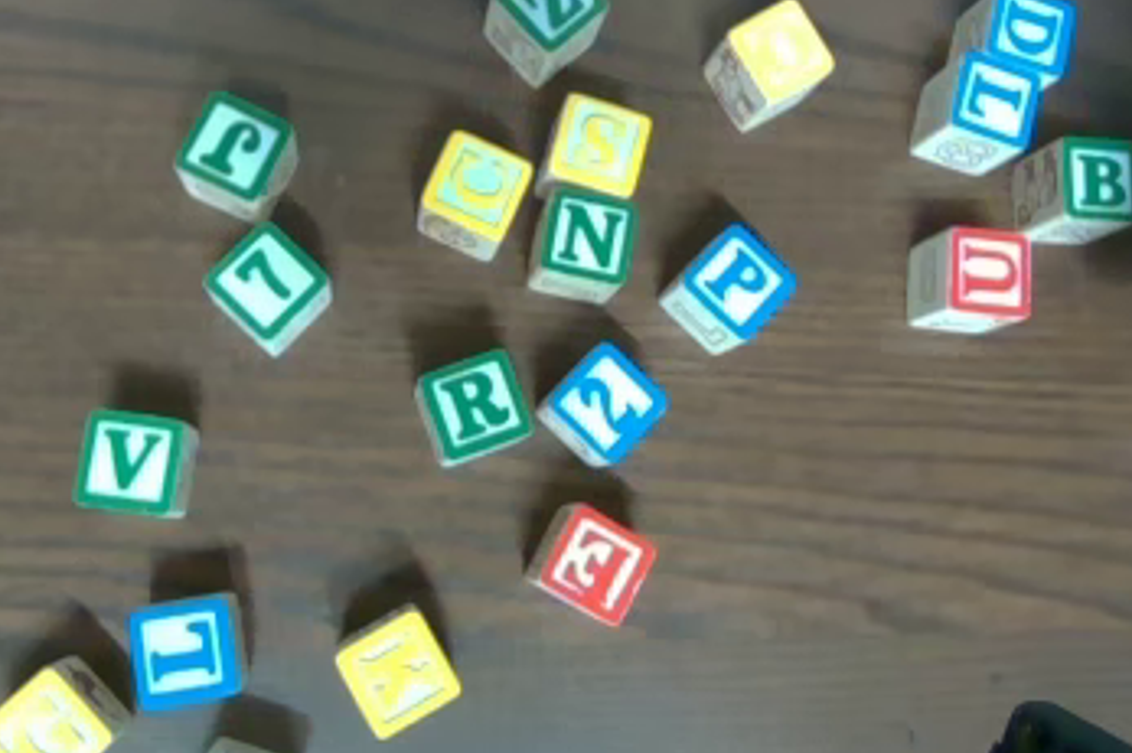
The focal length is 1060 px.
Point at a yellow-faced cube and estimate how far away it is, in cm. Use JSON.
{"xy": [60, 718], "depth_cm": 31.8}
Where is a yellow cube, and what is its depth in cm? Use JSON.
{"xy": [393, 666], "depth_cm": 33.0}
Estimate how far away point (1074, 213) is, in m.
0.373
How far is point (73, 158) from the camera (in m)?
0.370
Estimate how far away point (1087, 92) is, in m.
0.414
